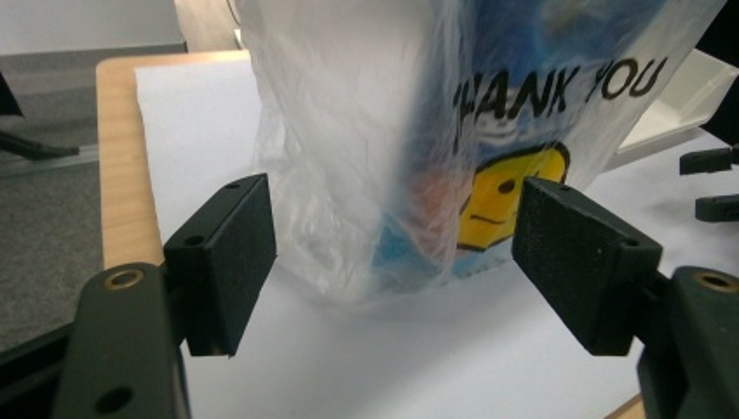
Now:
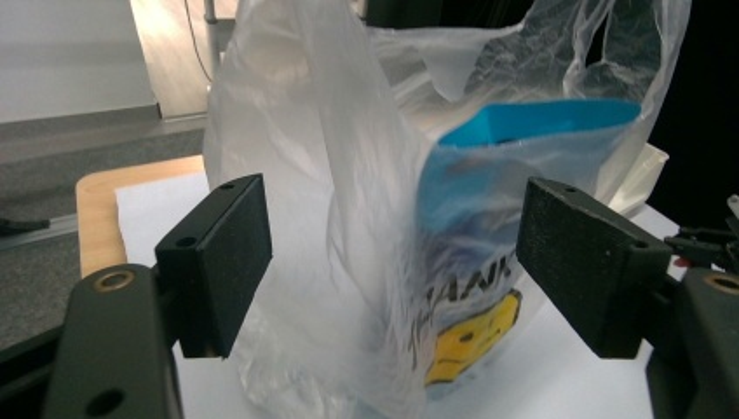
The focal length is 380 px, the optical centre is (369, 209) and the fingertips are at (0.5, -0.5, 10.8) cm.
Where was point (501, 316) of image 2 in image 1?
[547, 172]
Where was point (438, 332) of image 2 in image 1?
[476, 167]
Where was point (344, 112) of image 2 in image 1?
out of view
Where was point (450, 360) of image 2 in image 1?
[484, 219]
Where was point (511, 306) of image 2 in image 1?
[558, 167]
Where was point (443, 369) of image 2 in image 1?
[475, 229]
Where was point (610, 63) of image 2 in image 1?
out of view
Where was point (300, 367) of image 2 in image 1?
[318, 221]
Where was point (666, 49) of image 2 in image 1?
out of view
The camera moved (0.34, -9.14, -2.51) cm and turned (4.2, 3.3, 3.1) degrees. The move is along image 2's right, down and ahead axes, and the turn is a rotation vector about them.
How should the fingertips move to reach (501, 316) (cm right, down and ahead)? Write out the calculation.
Match in image 1: (547, 172)
Lens distortion: small
With the camera's turn undone = (547, 172) rotated by (-4.2, -3.3, -3.1) degrees = (519, 192)
Disparity in y = 192 - 316 = -124 px
Pixels from centre = 192 - 209 = -17 px
Depth = (focal length * move down - pixels from centre * move ahead) / disparity = (380 * (-9.14) - (-17) * (-2.51)) / (-124) = (-3473.2 - 42.67) / (-124) = -3515.87 / (-124) = 28.4 cm
Right of the camera = (x - centre x) * depth / focal length = (501 - 369) * 28.4 / 380 = 9.9 cm
Down from the camera = (y - centre y) * depth / focal length = (316 - 209) * 28.4 / 380 = 8.0 cm
Offset = (right, down, depth) - fingertips = (9.9, 8.0, 28.4) - (0.5, -0.5, 10.8) = (9.4, 8.5, 17.6) cm
Would the fingertips close on that exact spot? no
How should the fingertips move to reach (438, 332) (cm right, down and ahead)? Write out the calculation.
Match in image 1: (476, 167)
Lens distortion: small
With the camera's turn undone = (476, 167) rotated by (-4.2, -3.3, -3.1) degrees = (451, 190)
Disparity in y = 190 - 332 = -142 px
Pixels from centre = 190 - 209 = -19 px
Depth = (focal length * move down - pixels from centre * move ahead) / disparity = (380 * (-9.14) - (-19) * (-2.51)) / (-142) = (-3473.2 - 47.69) / (-142) = -3520.89 / (-142) = 24.8 cm
Right of the camera = (x - centre x) * depth / focal length = (438 - 369) * 24.8 / 380 = 4.5 cm
Down from the camera = (y - centre y) * depth / focal length = (332 - 209) * 24.8 / 380 = 8.0 cm
Offset = (right, down, depth) - fingertips = (4.5, 8.0, 24.8) - (0.5, -0.5, 10.8) = (4.0, 8.5, 14.0) cm
Would the fingertips close on that exact spot? no
